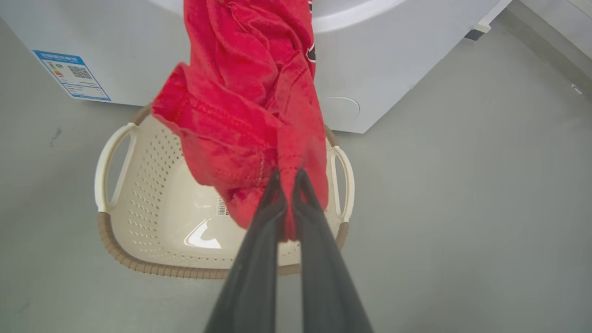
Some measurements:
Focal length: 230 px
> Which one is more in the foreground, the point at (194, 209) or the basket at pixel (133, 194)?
The basket at pixel (133, 194), it seems.
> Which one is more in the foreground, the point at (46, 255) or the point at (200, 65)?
The point at (200, 65), it seems.
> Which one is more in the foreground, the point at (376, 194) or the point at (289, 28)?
The point at (289, 28), it seems.
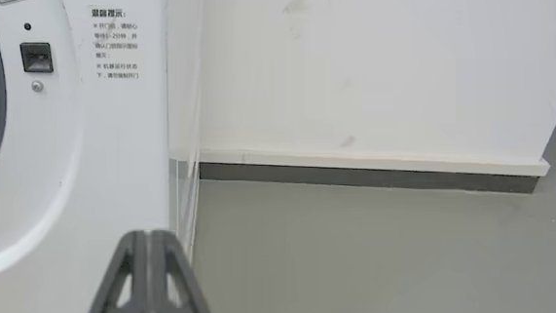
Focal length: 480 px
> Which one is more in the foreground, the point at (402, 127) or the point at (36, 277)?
The point at (36, 277), it seems.
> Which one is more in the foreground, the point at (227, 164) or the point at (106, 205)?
The point at (106, 205), it seems.
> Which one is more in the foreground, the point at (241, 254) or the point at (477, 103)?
The point at (241, 254), it seems.
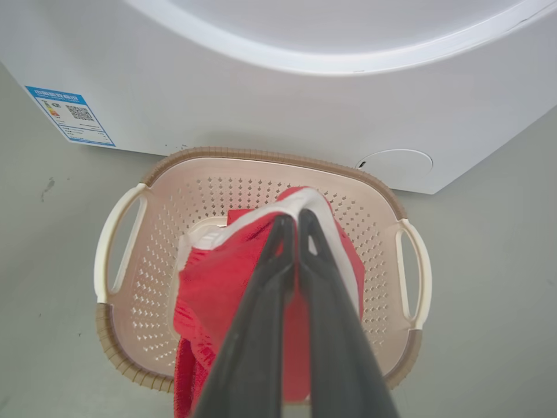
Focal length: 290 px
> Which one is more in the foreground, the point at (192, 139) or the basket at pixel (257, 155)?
The basket at pixel (257, 155), it seems.
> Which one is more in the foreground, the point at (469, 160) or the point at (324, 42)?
The point at (324, 42), it seems.
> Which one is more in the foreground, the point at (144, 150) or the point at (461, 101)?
The point at (461, 101), it seems.
